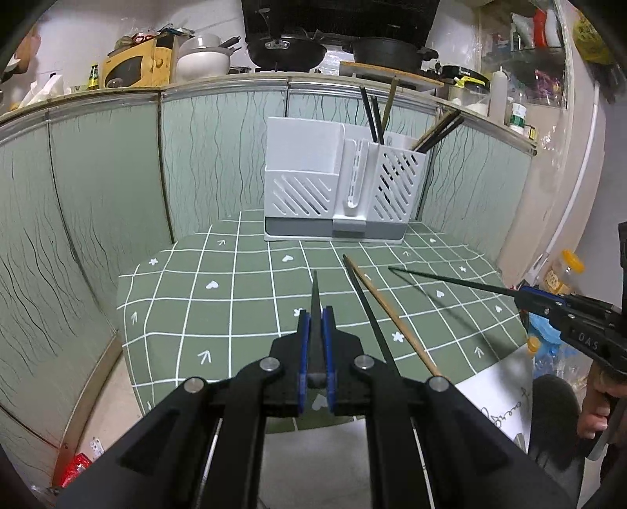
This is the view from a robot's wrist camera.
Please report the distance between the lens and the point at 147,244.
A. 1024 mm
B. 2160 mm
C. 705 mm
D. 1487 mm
C
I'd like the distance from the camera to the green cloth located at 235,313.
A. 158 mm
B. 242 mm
B
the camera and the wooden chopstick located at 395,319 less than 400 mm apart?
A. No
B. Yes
B
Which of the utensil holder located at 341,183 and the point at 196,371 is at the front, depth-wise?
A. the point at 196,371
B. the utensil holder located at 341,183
A
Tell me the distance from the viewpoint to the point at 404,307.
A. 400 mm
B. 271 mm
B
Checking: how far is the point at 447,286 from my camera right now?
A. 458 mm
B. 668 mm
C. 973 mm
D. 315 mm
D
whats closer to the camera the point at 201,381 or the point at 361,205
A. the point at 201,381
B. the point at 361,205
A
